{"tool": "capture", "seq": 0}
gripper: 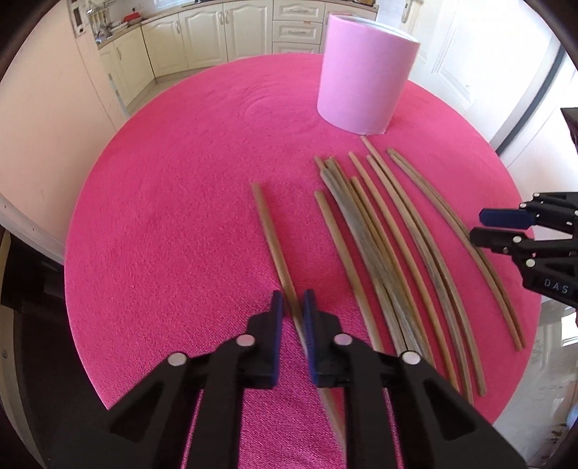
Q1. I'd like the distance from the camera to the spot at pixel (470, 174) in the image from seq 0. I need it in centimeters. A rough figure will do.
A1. The spot at pixel (470, 174) in the image from seq 0 has a depth from the camera of 18 cm.

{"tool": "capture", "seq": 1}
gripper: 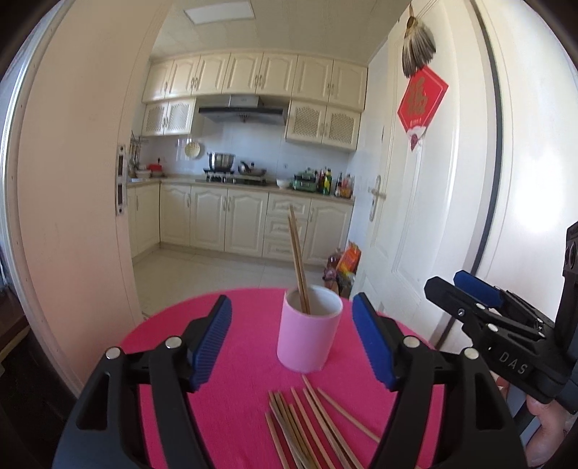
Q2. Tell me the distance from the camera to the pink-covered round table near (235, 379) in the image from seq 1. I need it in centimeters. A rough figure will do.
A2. From where the picture was taken, the pink-covered round table near (235, 379) in the image from seq 1 is about 26 cm away.

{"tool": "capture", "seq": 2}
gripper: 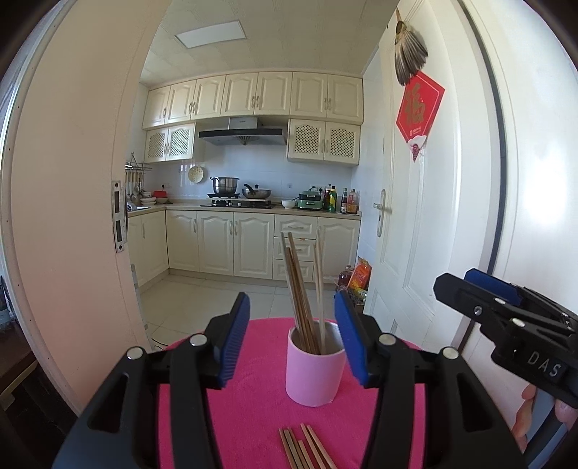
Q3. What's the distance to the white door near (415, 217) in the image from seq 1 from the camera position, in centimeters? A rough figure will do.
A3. Along the camera's viewing axis, the white door near (415, 217) in the image from seq 1 is 71 cm out.

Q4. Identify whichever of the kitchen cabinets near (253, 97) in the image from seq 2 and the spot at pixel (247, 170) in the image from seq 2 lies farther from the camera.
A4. Of the two, the kitchen cabinets near (253, 97) in the image from seq 2 and the spot at pixel (247, 170) in the image from seq 2, the farther is the spot at pixel (247, 170) in the image from seq 2.

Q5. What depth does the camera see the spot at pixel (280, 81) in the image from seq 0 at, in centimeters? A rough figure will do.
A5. The spot at pixel (280, 81) in the image from seq 0 is at a depth of 23 cm.

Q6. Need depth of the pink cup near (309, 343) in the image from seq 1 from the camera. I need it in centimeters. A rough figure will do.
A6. Along the camera's viewing axis, the pink cup near (309, 343) in the image from seq 1 is 28 cm out.

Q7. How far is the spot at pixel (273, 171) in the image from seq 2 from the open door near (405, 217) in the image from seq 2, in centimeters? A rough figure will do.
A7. The distance from the spot at pixel (273, 171) in the image from seq 2 to the open door near (405, 217) in the image from seq 2 is 196 cm.

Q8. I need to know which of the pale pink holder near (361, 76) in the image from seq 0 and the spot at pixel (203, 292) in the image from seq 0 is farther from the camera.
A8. Between the pale pink holder near (361, 76) in the image from seq 0 and the spot at pixel (203, 292) in the image from seq 0, the object deeper in the scene is the pale pink holder near (361, 76) in the image from seq 0.

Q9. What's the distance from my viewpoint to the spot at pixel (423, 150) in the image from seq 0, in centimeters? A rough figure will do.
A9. The distance from the camera to the spot at pixel (423, 150) in the image from seq 0 is 18 cm.

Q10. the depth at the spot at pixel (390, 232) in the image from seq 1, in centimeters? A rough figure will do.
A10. The estimated depth of the spot at pixel (390, 232) in the image from seq 1 from the camera is 93 cm.

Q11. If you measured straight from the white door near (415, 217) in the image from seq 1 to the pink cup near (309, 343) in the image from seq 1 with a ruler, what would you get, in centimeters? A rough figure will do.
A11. The distance from the white door near (415, 217) in the image from seq 1 to the pink cup near (309, 343) in the image from seq 1 is 64 cm.

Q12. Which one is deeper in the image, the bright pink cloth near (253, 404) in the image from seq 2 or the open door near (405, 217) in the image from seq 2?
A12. Out of the open door near (405, 217) in the image from seq 2 and the bright pink cloth near (253, 404) in the image from seq 2, the one further from the camera is the open door.

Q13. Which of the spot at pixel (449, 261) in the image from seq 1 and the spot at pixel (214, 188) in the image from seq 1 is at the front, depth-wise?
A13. Between the spot at pixel (449, 261) in the image from seq 1 and the spot at pixel (214, 188) in the image from seq 1, the one more in the foreground is the spot at pixel (449, 261) in the image from seq 1.

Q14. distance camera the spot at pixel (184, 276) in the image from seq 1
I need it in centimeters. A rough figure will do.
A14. The distance between the lens and the spot at pixel (184, 276) in the image from seq 1 is 185 cm.

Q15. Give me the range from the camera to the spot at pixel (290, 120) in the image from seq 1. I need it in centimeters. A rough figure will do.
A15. The camera is separated from the spot at pixel (290, 120) in the image from seq 1 by 212 cm.

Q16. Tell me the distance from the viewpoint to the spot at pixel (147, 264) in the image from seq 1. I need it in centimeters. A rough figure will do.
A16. The camera sees the spot at pixel (147, 264) in the image from seq 1 at a depth of 190 cm.

